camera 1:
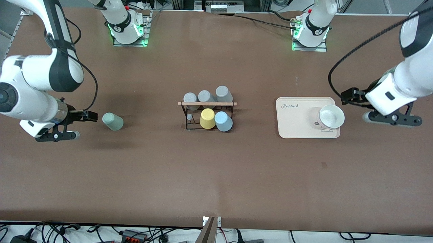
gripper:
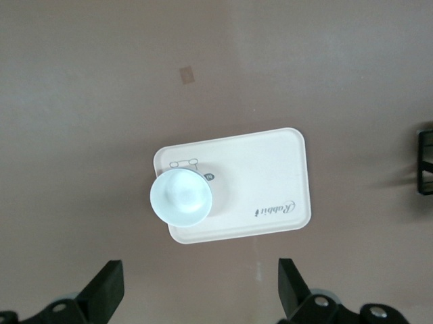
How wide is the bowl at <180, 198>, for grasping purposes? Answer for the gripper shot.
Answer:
120 millimeters
